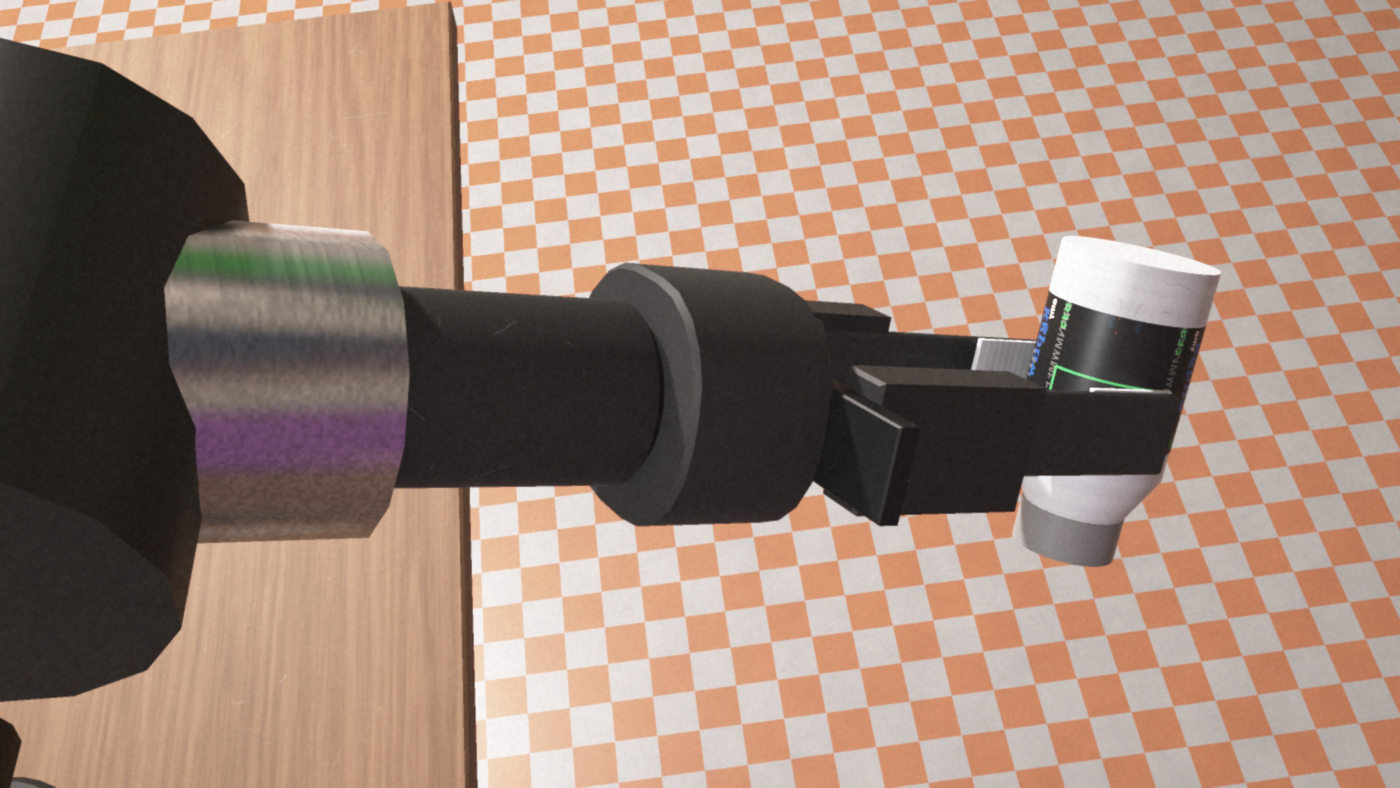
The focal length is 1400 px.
In this photo, of the spot at <745, 36> and the bottle @ <1109, 345>, the more distant one is the spot at <745, 36>.
Measured from the camera, the spot at <1234, 727> is 1.59 meters away.
In camera coordinates, the spot at <1363, 382> has a depth of 1.87 meters.
From the look of it, the spot at <80, 290> is 0.23 meters from the camera.
Along the optical axis, the spot at <839, 66> is offset behind the spot at <42, 781> by 1.59 meters.
The camera sees the spot at <880, 242> at a depth of 2.06 meters.
